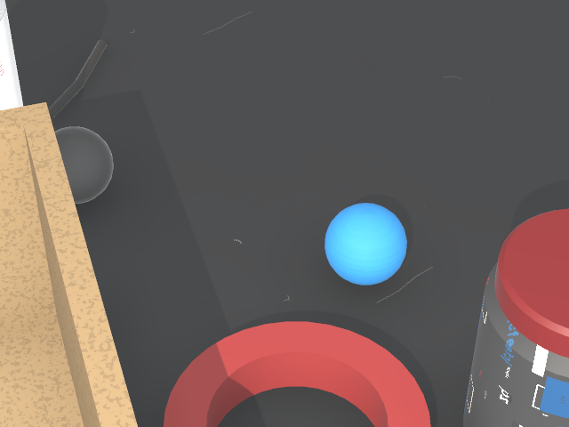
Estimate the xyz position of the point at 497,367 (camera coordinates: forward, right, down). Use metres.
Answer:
(0.486, 0.083, 0.060)

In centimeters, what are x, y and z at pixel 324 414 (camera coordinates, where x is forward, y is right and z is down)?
(55.6, 1.8, 8.9)

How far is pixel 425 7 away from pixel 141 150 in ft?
0.717

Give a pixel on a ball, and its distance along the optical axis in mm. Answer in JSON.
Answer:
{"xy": [84, 162], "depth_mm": 629}

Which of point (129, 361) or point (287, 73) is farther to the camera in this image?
point (287, 73)

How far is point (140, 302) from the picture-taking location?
0.604 meters

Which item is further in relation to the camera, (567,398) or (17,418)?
(17,418)

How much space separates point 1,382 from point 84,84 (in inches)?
8.69

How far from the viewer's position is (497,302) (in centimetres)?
48.3

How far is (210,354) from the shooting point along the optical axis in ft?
1.802

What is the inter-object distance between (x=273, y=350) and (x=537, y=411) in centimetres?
12.5

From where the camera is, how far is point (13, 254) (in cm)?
56.0

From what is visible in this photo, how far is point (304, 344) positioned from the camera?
554 millimetres

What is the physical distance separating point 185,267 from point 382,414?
13.9 cm

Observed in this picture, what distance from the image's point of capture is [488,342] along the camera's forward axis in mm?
488

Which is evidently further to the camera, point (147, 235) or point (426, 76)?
point (426, 76)

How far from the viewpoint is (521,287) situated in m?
0.467

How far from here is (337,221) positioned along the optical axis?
23.53 inches
